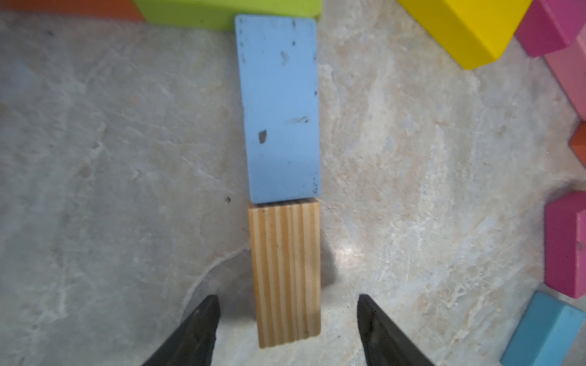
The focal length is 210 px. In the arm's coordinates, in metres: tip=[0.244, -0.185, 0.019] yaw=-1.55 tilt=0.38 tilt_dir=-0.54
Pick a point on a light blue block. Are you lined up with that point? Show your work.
Light blue block: at (281, 107)
Spot straight below the gripper: (289, 302)
Error right in the picture ≈ -0.004 m
Error up in the picture ≈ 0.079 m
Picture right, in the arm's axes = (cos(yaw), sin(yaw)) = (cos(-1.55), sin(-1.55)) = (0.021, -1.000)
Picture up, in the arm's axes = (-sin(yaw), cos(yaw)) = (1.000, 0.021)
Move = error right × picture right + error up × picture up = -0.004 × (0.021, -1.000) + 0.079 × (1.000, 0.021) = (0.079, 0.006) m
New position = tip + move = (0.244, -0.185) + (0.079, 0.006) = (0.323, -0.179) m
Distance to move = √(0.079² + 0.006²) = 0.079 m
Lined up (within 0.02 m)? 0.079 ≥ 0.02, so no
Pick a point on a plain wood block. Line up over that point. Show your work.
Plain wood block: at (285, 272)
Spot straight below the gripper: (289, 302)
Error right in the picture ≈ -0.003 m
Error up in the picture ≈ 0.019 m
Picture right, in the arm's axes = (cos(yaw), sin(yaw)) = (cos(-1.55), sin(-1.55)) = (0.021, -1.000)
Picture up, in the arm's axes = (-sin(yaw), cos(yaw)) = (1.000, 0.021)
Move = error right × picture right + error up × picture up = -0.003 × (0.021, -1.000) + 0.019 × (1.000, 0.021) = (0.019, 0.003) m
New position = tip + move = (0.244, -0.185) + (0.019, 0.003) = (0.263, -0.182) m
Distance to move = √(0.019² + 0.003²) = 0.019 m
Lined up to begin with (within 0.02 m)? 0.019 < 0.02, so yes
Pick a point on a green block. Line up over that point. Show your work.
Green block: at (228, 12)
Spot straight below the gripper: (289, 302)
Error right in the picture ≈ -0.022 m
Error up in the picture ≈ 0.106 m
Picture right, in the arm's axes = (cos(yaw), sin(yaw)) = (cos(-1.55), sin(-1.55)) = (0.021, -1.000)
Picture up, in the arm's axes = (-sin(yaw), cos(yaw)) = (1.000, 0.021)
Move = error right × picture right + error up × picture up = -0.022 × (0.021, -1.000) + 0.106 × (1.000, 0.021) = (0.106, 0.024) m
New position = tip + move = (0.244, -0.185) + (0.106, 0.024) = (0.350, -0.161) m
Distance to move = √(0.106² + 0.024²) = 0.109 m
Lined up to begin with (within 0.02 m)? 0.109 ≥ 0.02, so no
